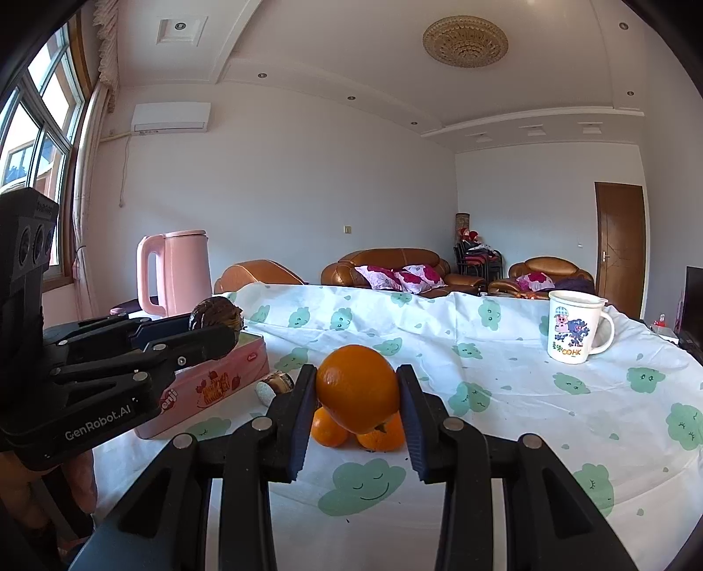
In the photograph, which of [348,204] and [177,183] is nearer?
[177,183]

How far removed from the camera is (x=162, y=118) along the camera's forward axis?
60.64 inches

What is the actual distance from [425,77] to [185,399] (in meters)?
3.468

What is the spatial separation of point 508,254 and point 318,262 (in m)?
3.106

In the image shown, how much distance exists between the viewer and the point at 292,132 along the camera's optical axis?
2521mm

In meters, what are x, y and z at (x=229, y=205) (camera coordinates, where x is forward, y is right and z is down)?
(2.276, -1.209, -0.932)

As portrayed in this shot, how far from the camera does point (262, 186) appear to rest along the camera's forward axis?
8.027ft

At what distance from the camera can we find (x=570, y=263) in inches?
113.49

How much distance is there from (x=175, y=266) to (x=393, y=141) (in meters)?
3.846

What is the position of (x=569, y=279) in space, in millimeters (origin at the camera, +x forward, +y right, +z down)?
(2710, 2811, -309)

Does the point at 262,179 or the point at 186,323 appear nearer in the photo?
the point at 186,323

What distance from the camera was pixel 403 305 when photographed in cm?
50.0

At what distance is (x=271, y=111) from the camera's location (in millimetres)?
2311

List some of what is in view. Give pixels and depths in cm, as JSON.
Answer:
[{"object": "pink tin", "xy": [211, 387], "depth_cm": 24.7}]

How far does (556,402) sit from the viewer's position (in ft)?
0.718

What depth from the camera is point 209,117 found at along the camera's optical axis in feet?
6.323

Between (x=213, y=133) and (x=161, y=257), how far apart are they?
2.420 meters
